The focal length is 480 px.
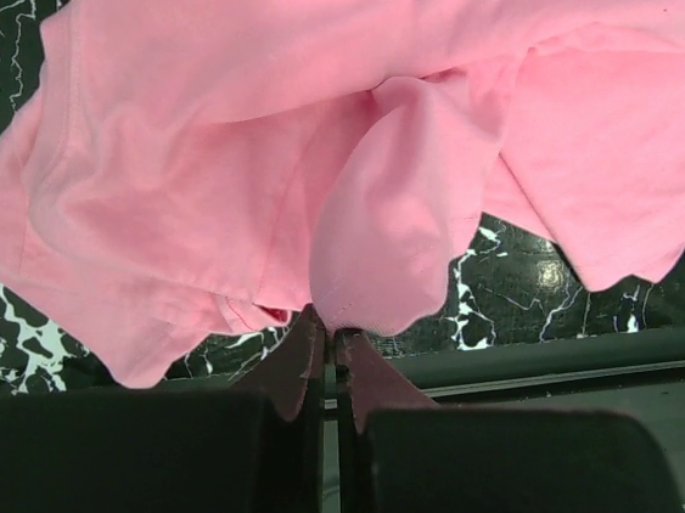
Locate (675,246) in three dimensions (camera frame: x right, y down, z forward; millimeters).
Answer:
(200, -6, 284)

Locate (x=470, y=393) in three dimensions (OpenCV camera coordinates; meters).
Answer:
(0.086, 0.092, 0.319)

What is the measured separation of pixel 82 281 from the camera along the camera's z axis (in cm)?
25.5

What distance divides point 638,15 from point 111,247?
25.8cm

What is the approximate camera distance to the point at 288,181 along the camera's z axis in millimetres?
241

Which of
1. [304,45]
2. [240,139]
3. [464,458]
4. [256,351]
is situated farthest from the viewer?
[256,351]

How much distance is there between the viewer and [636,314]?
0.305 meters

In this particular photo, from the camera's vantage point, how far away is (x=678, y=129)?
26.1 centimetres

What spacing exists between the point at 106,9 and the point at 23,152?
7.7cm

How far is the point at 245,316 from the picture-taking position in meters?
0.250

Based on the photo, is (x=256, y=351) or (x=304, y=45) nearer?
(x=304, y=45)

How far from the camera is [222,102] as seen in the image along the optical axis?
8.19 inches

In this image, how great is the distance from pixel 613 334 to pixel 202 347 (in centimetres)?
26.5

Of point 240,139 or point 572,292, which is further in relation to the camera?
point 572,292

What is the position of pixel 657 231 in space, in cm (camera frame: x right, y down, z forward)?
(18.6, -1.5, 27.9)

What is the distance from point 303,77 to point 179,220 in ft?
0.296

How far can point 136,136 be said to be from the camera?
0.199 metres

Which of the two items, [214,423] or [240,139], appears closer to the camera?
[214,423]

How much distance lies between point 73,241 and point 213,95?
9.0 cm

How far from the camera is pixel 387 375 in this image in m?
0.092

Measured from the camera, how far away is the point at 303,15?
0.203m

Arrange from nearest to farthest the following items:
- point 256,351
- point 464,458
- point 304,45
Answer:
point 464,458 → point 304,45 → point 256,351
